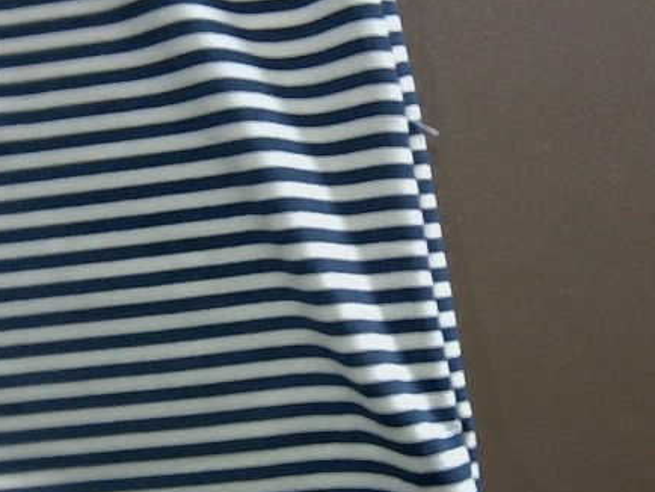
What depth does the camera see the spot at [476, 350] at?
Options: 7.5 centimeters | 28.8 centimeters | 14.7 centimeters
14.7 centimeters
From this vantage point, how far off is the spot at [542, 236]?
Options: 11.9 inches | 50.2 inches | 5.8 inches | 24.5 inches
5.8 inches
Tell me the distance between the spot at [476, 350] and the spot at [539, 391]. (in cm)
1.6 centimeters
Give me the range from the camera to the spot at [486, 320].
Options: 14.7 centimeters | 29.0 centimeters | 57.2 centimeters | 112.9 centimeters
14.7 centimeters
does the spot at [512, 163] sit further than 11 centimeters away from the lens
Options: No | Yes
Yes
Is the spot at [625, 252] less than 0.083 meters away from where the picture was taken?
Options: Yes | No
No
